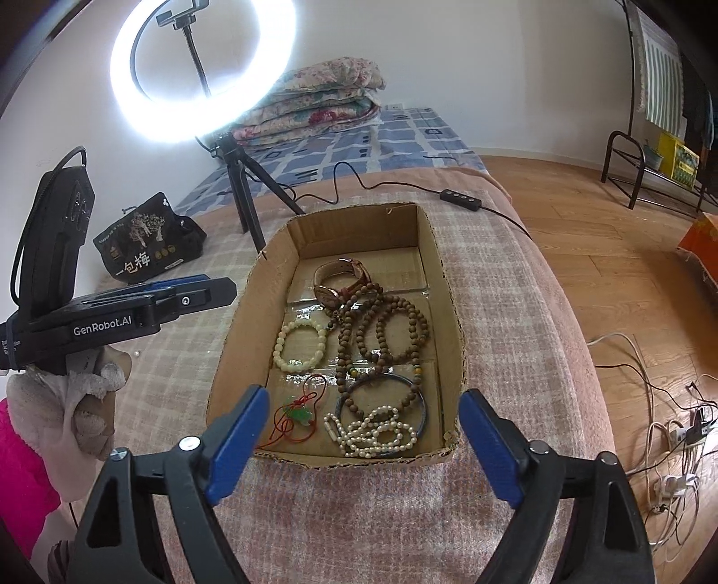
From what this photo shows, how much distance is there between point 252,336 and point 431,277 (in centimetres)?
17.7

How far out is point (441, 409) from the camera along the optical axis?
7.76 inches

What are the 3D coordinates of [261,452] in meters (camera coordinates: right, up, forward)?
(-0.060, -0.084, 0.143)

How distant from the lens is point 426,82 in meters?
1.07

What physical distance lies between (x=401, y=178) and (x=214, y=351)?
43.7 cm

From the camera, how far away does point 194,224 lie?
1.446 feet

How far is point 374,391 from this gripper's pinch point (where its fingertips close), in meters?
0.09

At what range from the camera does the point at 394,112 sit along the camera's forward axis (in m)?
1.11

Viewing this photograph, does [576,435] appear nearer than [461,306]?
Yes

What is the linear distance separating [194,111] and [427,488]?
47.5cm

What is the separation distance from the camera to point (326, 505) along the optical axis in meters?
0.17

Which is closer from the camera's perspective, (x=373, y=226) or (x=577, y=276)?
(x=373, y=226)

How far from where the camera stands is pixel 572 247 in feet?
2.44

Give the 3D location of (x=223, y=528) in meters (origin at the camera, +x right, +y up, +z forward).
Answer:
(-0.116, -0.183, 0.158)

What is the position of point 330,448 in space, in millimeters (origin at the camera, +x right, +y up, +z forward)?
(-23, -104, 194)

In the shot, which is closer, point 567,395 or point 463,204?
point 567,395

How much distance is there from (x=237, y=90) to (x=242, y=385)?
13.17 inches

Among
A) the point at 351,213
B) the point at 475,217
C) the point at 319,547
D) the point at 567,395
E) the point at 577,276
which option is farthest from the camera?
the point at 577,276

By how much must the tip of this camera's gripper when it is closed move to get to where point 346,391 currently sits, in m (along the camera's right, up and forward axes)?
(-0.012, -0.027, 0.086)

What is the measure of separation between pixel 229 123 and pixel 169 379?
33.8 cm

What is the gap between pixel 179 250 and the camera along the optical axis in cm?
41.6

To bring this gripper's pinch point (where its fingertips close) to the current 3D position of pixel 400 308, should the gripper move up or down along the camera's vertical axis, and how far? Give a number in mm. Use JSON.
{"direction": "up", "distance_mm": 40}

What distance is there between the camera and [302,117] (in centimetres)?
89.7

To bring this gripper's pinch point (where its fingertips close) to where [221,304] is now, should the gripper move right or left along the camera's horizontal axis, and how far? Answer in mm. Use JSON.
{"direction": "left", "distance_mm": 92}

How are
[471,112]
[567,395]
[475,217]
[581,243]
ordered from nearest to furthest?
[567,395]
[475,217]
[581,243]
[471,112]

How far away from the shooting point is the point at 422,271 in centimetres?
29.5

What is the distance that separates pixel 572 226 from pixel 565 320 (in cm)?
92.4
